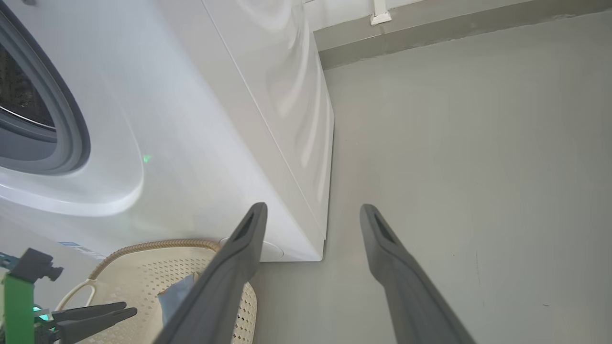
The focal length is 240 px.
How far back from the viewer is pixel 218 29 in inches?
7.75

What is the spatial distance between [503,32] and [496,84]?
0.27m

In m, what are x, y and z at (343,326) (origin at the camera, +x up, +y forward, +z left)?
(-0.231, 0.342, -0.055)

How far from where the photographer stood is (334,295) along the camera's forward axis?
374 mm

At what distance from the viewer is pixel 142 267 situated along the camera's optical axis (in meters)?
0.44

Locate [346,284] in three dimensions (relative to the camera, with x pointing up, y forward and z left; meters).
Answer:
(-0.186, 0.379, -0.066)

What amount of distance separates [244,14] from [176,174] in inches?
7.34

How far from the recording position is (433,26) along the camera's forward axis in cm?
70.9

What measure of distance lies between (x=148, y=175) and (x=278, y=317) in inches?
11.73

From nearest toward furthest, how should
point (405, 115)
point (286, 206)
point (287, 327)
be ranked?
point (286, 206)
point (287, 327)
point (405, 115)

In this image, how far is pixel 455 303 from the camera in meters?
0.31

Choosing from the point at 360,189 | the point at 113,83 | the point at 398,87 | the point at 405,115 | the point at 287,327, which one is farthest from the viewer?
the point at 398,87

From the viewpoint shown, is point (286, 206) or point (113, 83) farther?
point (286, 206)

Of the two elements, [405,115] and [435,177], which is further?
[405,115]

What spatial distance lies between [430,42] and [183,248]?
88.4 cm

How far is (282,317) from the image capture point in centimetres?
37.9

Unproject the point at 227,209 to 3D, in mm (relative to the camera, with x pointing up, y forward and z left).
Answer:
(-49, 296, 100)

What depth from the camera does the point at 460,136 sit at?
0.50 m

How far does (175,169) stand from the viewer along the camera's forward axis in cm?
24.6

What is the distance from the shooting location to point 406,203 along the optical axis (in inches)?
17.25

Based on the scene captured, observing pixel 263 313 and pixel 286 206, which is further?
pixel 263 313

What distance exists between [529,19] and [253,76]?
909 mm

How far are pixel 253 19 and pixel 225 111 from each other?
5.51 inches
